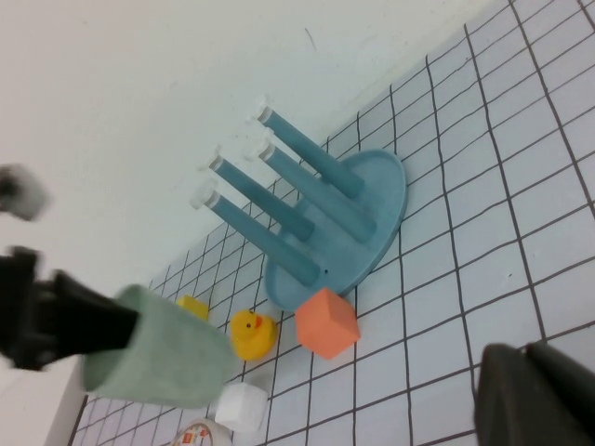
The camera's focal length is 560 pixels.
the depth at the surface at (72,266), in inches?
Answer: Approx. 33.5 inches.
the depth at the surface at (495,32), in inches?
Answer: Approx. 19.9 inches.
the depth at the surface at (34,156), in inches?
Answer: Approx. 27.7 inches.
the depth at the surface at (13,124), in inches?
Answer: Approx. 26.4 inches.
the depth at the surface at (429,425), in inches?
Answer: Approx. 13.3 inches.
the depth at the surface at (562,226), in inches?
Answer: Approx. 13.7 inches.
